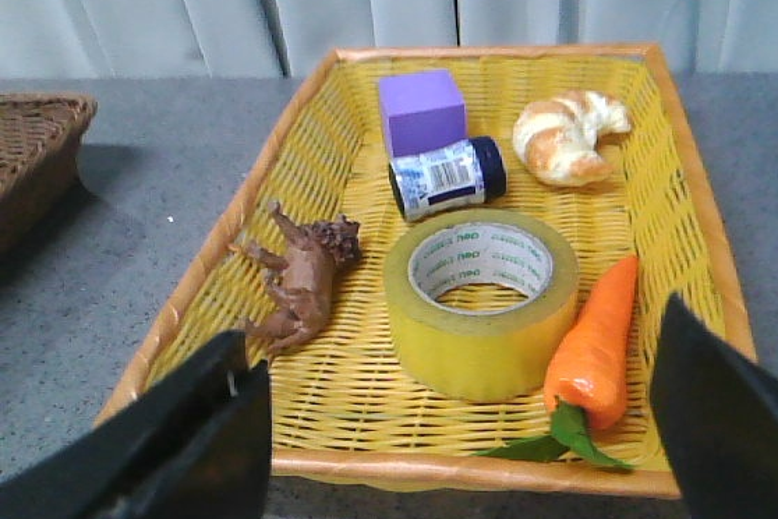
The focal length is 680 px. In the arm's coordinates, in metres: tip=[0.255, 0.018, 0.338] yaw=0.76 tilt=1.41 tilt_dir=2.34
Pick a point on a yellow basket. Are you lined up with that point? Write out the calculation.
Yellow basket: at (697, 272)
Spot straight below the gripper: below the picture
Error right in the picture: about 0.121 m
Error up in the picture: about 0.215 m
Picture right, in the arm's axes = (cos(yaw), sin(yaw)) = (cos(0.76), sin(0.76)) = (0.725, 0.689)
Picture up, in the arm's axes = (-sin(yaw), cos(yaw)) = (-0.689, 0.725)
Move = error right * picture right + error up * picture up = 0.121 * (0.725, 0.689) + 0.215 * (-0.689, 0.725) = (-0.060, 0.239) m
New position = tip + move = (0.255, 0.018) + (-0.060, 0.239) = (0.195, 0.257) m
Length of the move = sqrt((-0.060)^2 + 0.239^2) = 0.246 m
Lined up (within 0.02 m)? 0.246 >= 0.02, so no
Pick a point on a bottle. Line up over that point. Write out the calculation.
Bottle: at (446, 179)
Spot straight below the gripper: below the picture
Error right in the picture: about -0.014 m
Error up in the picture: about 0.334 m
Picture right, in the arm's axes = (cos(yaw), sin(yaw)) = (cos(0.76), sin(0.76)) = (0.725, 0.689)
Picture up, in the arm's axes = (-sin(yaw), cos(yaw)) = (-0.689, 0.725)
Move = error right * picture right + error up * picture up = -0.014 * (0.725, 0.689) + 0.334 * (-0.689, 0.725) = (-0.240, 0.233) m
New position = tip + move = (0.255, 0.018) + (-0.240, 0.233) = (0.015, 0.251) m
Length of the move = sqrt((-0.240)^2 + 0.233^2) = 0.334 m
Lined up already (within 0.02 m)? 0.334 >= 0.02, so no
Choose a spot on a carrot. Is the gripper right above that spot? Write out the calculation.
Carrot: at (598, 343)
Spot straight below the gripper: below the picture
Error right in the picture: about 0.061 m
Error up in the picture: about 0.178 m
Picture right, in the arm's axes = (cos(yaw), sin(yaw)) = (cos(0.76), sin(0.76)) = (0.725, 0.689)
Picture up, in the arm's axes = (-sin(yaw), cos(yaw)) = (-0.689, 0.725)
Move = error right * picture right + error up * picture up = 0.061 * (0.725, 0.689) + 0.178 * (-0.689, 0.725) = (-0.078, 0.171) m
New position = tip + move = (0.255, 0.018) + (-0.078, 0.171) = (0.177, 0.189) m
Length of the move = sqrt((-0.078)^2 + 0.171^2) = 0.188 m
Lined up (within 0.02 m)? 0.188 >= 0.02, so no
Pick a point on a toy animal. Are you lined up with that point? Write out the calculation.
Toy animal: at (300, 272)
Spot straight below the gripper: below the picture
Error right in the picture: about -0.105 m
Error up in the picture: about 0.251 m
Picture right, in the arm's axes = (cos(yaw), sin(yaw)) = (cos(0.76), sin(0.76)) = (0.725, 0.689)
Picture up, in the arm's axes = (-sin(yaw), cos(yaw)) = (-0.689, 0.725)
Move = error right * picture right + error up * picture up = -0.105 * (0.725, 0.689) + 0.251 * (-0.689, 0.725) = (-0.249, 0.110) m
New position = tip + move = (0.255, 0.018) + (-0.249, 0.110) = (0.006, 0.128) m
Length of the move = sqrt((-0.249)^2 + 0.110^2) = 0.272 m
Lined up (within 0.02 m)? 0.272 >= 0.02, so no
